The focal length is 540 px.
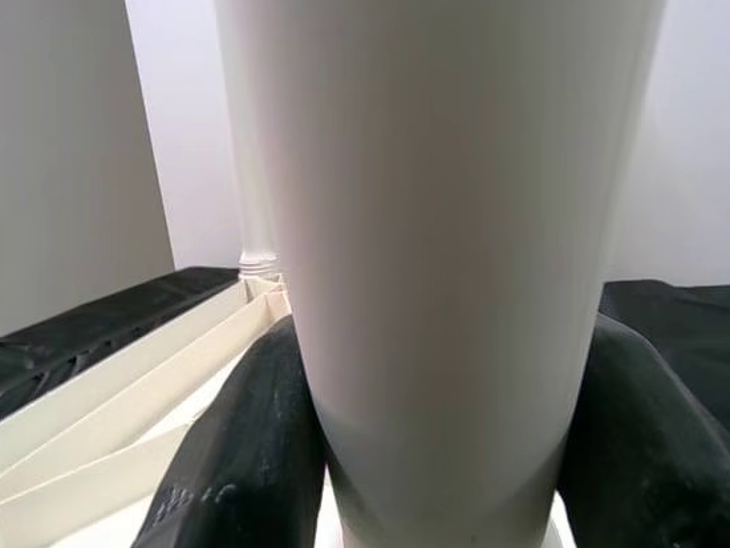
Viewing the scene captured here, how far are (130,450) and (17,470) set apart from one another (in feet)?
0.207

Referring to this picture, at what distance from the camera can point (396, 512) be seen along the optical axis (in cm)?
6.6

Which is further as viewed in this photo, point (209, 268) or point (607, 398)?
point (209, 268)

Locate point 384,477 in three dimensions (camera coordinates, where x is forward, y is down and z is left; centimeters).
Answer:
(6.4, 2.4, -0.2)

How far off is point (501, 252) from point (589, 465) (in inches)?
1.29

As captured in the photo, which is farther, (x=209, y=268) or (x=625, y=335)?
(x=209, y=268)

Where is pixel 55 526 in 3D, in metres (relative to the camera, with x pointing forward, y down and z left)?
(0.273, 0.126, 0.155)

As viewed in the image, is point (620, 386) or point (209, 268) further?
point (209, 268)

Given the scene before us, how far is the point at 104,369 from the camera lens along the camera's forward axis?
0.443m

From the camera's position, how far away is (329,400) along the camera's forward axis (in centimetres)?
6.3

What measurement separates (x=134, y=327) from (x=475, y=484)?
618mm

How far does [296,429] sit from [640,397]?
40 mm

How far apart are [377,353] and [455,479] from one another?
19 mm

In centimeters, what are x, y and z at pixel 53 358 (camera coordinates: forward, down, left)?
(53.3, 8.3, 30.3)

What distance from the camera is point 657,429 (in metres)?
0.056

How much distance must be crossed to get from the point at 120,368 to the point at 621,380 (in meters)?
0.462

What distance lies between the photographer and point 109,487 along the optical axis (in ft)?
0.959

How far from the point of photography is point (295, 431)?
0.062m

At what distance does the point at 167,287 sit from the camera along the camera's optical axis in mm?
778

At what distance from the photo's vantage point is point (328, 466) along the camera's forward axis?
0.074m

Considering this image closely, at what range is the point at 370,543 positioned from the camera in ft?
0.243
